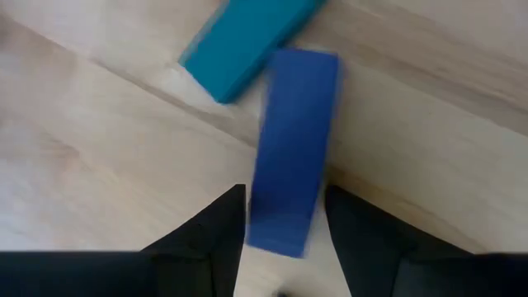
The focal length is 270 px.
What translation, sideways and vertical only, points the jaws at the teal bar @ (248, 37)? Give it in centimetres.
Answer: left by 1.6 cm, up by 6.1 cm
Give the up/down error between the gripper's forward axis and the dark blue bar block @ (293, 148), measured in the wrist camera view. Give it in centimetres.
Answer: up by 2.6 cm
